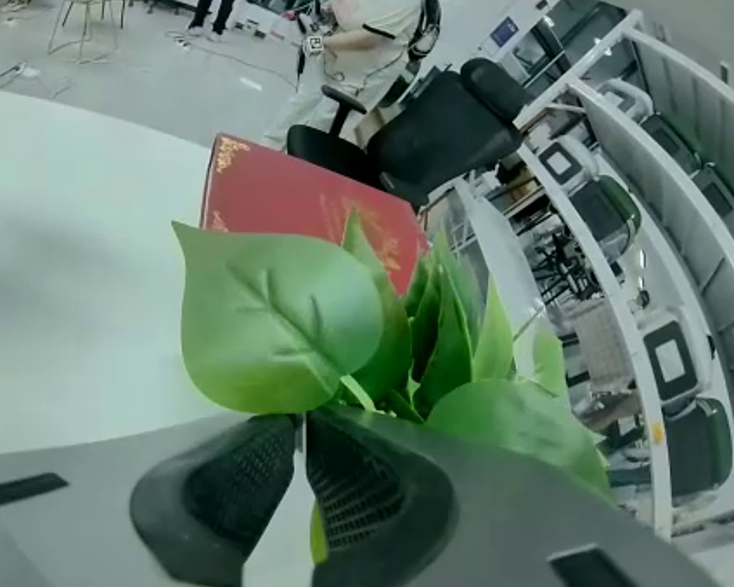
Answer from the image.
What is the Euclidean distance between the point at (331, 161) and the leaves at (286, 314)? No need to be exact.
1.08 m.
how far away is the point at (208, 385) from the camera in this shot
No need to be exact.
0.08 m.
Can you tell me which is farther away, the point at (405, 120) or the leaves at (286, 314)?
The point at (405, 120).
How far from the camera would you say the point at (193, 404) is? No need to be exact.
0.15 m.
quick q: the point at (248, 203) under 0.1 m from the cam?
No.
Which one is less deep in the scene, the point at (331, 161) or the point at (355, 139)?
The point at (331, 161).
